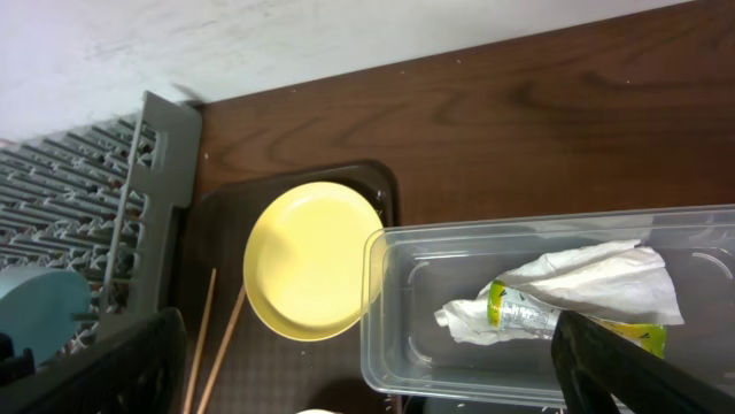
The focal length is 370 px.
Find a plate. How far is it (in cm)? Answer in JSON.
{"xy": [315, 228], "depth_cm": 46.4}
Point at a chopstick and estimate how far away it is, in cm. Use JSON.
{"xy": [210, 293], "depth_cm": 48.7}
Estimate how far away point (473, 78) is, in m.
0.455
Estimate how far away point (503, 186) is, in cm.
40.5
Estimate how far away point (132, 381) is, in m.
0.077
